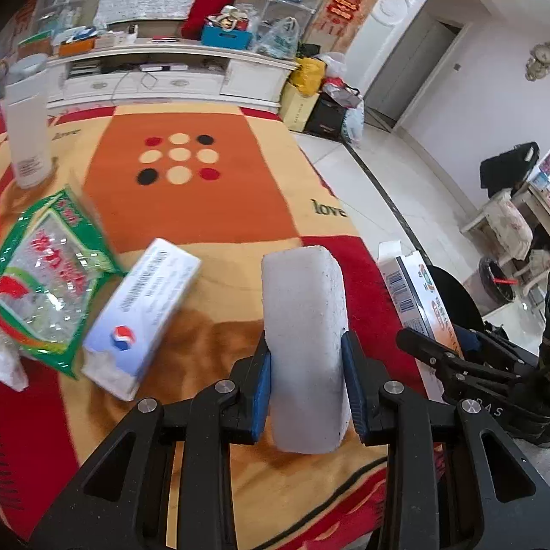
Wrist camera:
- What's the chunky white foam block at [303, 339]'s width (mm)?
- Looks like 25 mm.
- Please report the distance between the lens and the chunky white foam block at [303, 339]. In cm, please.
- I'd say 8.7 cm.
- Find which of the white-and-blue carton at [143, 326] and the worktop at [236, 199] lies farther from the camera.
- It would be the worktop.
